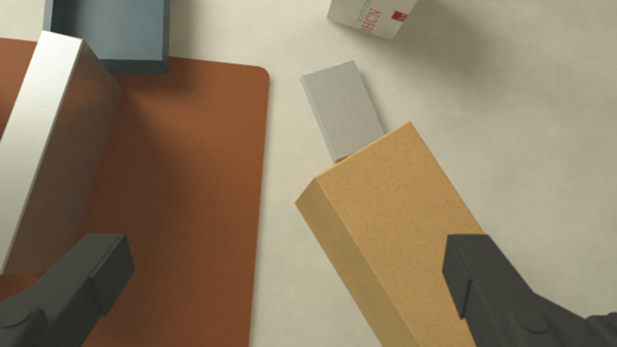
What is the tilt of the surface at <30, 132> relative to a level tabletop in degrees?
0
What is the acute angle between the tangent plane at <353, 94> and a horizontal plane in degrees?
0
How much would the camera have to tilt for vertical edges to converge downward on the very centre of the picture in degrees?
14
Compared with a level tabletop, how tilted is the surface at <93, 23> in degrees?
0
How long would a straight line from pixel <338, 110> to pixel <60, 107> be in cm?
16.8
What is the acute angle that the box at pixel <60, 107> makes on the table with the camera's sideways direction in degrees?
79
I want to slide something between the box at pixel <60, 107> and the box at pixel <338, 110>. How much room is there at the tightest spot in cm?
12.2
